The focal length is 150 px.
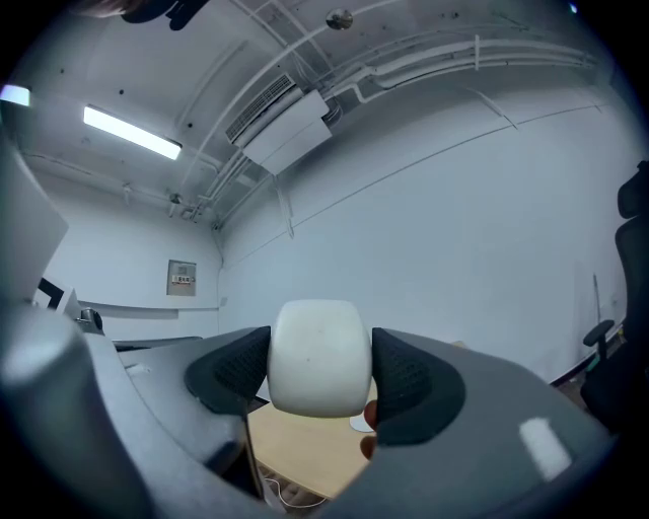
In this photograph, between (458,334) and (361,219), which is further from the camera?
(361,219)

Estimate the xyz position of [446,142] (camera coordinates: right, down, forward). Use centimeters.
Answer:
(105.8, -98.1, 94.0)

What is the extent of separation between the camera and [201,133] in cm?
109.1

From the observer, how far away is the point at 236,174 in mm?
1713

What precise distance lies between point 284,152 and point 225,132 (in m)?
0.64

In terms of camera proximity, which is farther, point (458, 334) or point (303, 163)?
point (303, 163)

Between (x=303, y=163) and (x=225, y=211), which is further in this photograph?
(x=225, y=211)

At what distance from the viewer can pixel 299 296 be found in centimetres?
142.0

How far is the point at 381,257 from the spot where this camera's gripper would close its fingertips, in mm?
1090

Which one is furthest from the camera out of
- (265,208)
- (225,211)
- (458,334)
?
(225,211)

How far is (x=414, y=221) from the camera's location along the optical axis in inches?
40.31

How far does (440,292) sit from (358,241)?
2.317 ft

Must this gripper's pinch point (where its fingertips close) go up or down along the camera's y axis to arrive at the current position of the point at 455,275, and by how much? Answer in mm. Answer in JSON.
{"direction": "down", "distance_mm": 78}

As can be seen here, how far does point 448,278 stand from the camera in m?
0.85

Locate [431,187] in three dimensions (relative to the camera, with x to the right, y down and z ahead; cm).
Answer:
(82.1, -52.6, 98.7)

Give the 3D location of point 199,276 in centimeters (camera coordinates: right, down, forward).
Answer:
(-194.2, 32.4, 198.6)

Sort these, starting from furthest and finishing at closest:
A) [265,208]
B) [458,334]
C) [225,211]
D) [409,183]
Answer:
[225,211] > [265,208] > [409,183] > [458,334]

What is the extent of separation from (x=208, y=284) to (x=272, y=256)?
134.9 centimetres

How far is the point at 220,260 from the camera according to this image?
2.34 m

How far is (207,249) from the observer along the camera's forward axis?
2199mm

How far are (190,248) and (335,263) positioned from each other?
232.4 centimetres

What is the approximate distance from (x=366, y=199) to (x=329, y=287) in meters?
0.82

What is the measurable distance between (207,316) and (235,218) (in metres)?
1.63

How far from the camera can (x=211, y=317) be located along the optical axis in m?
1.94

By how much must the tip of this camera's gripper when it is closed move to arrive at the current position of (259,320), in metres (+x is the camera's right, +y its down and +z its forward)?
(-0.766, 0.720, 1.546)

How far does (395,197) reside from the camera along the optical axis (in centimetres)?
112.1

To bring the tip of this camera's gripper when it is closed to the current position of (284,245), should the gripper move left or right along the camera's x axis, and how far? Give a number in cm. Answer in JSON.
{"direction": "left", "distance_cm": 42.9}
